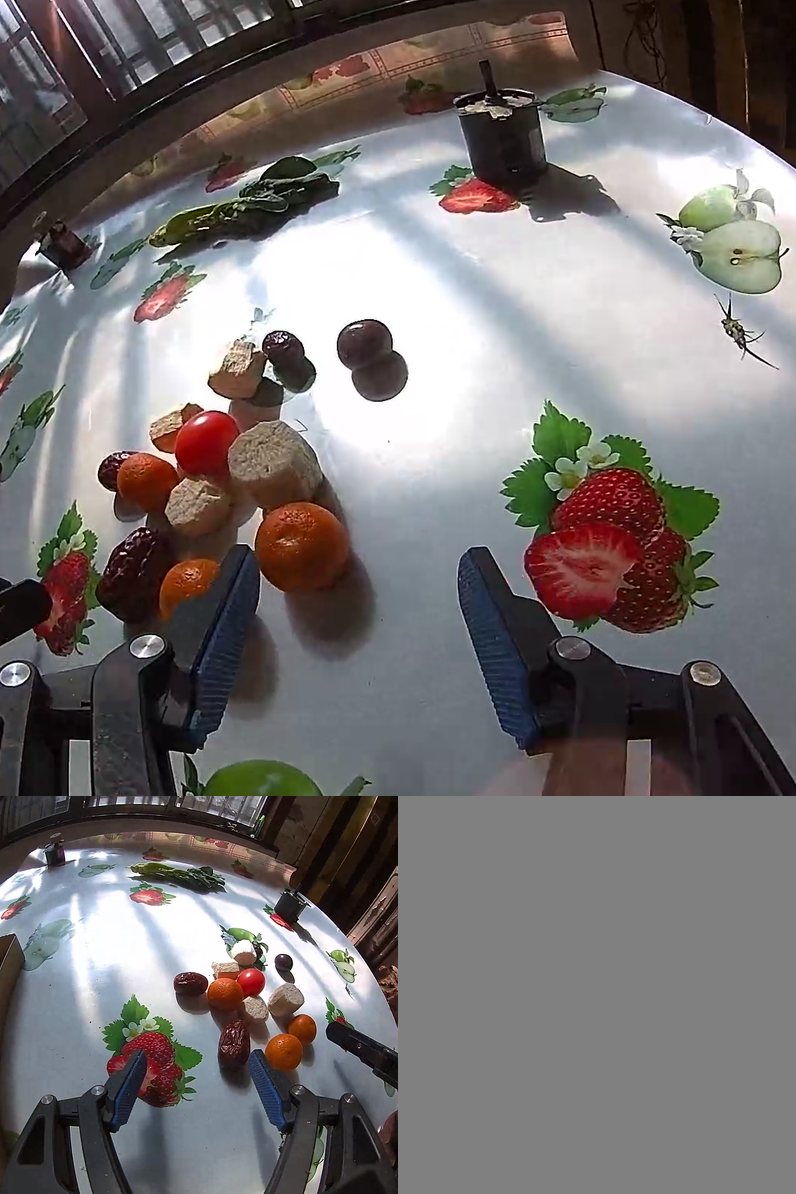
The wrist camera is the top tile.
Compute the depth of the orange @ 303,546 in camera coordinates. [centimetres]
The orange @ 303,546 lies at roughly 14.7 centimetres from the camera.
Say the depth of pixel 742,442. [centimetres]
Relative to the camera, pixel 742,442 sits at a depth of 14.6 centimetres.
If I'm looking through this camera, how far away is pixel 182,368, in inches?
The camera sees pixel 182,368 at a depth of 10.8 inches.
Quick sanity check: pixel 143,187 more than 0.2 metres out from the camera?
Yes
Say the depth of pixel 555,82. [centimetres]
Pixel 555,82 lies at roughly 42.7 centimetres from the camera.
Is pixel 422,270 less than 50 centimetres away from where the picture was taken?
Yes
